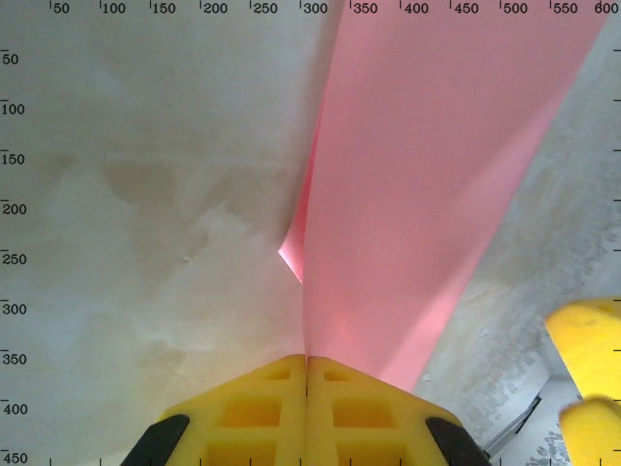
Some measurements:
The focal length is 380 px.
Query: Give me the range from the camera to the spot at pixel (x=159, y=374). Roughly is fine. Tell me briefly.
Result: The depth of the spot at pixel (x=159, y=374) is 8 centimetres.
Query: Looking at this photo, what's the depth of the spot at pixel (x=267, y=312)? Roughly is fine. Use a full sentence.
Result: The spot at pixel (x=267, y=312) lies at roughly 9 centimetres from the camera.
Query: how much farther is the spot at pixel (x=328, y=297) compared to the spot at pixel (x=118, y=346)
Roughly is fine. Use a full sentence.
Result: Depth-wise, the spot at pixel (x=328, y=297) exceeds the spot at pixel (x=118, y=346) by 3 centimetres.
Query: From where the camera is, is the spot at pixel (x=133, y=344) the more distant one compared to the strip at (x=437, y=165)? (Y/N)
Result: N
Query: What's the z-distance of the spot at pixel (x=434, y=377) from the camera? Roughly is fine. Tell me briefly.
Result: The spot at pixel (x=434, y=377) sits 19 centimetres from the camera.
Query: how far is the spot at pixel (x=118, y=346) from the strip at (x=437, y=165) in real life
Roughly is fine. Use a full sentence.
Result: As the crow flies, the strip at (x=437, y=165) to the spot at pixel (x=118, y=346) is 8 centimetres.
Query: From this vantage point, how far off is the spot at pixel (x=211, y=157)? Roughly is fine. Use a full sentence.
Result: The distance between the lens and the spot at pixel (x=211, y=157) is 6 centimetres.
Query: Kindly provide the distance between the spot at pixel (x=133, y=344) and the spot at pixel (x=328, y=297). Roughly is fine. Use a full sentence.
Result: In the real scene, the spot at pixel (x=133, y=344) and the spot at pixel (x=328, y=297) are separated by 5 centimetres, point to point.
